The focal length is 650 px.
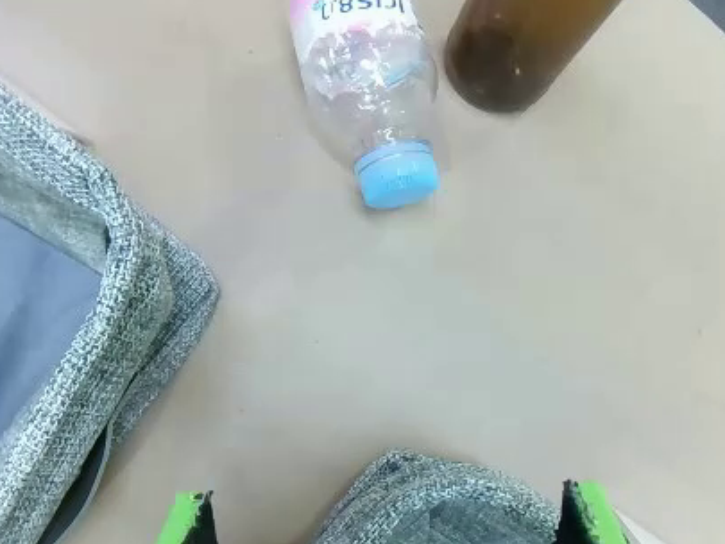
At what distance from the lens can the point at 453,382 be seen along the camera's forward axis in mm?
273

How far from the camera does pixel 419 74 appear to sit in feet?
0.85

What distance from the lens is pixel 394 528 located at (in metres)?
0.17

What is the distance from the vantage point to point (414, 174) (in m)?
0.25

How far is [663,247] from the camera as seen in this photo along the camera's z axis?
0.30 m

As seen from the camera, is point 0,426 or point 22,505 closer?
point 22,505

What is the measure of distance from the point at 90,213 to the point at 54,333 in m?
0.10

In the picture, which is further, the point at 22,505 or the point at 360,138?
the point at 360,138

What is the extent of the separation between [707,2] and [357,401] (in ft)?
5.31

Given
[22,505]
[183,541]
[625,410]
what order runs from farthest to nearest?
1. [625,410]
2. [22,505]
3. [183,541]

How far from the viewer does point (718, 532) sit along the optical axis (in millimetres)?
273

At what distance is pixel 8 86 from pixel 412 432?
25.3 centimetres

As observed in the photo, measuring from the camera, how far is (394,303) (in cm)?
27.7

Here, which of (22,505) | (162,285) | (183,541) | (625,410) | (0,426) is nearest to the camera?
(183,541)

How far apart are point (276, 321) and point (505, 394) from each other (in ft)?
0.34

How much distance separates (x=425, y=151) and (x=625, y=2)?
189mm

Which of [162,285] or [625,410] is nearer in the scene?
[162,285]

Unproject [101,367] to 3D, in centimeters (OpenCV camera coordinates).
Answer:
(-6.9, 2.5, 16.0)

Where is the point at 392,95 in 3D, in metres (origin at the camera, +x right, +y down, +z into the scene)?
(0.012, -0.072, 0.258)

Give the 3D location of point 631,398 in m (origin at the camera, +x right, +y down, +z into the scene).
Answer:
(0.126, 0.058, 0.282)

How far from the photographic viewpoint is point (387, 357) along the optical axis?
27.2 cm

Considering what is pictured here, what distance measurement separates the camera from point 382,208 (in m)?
0.29

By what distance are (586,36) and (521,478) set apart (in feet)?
0.62
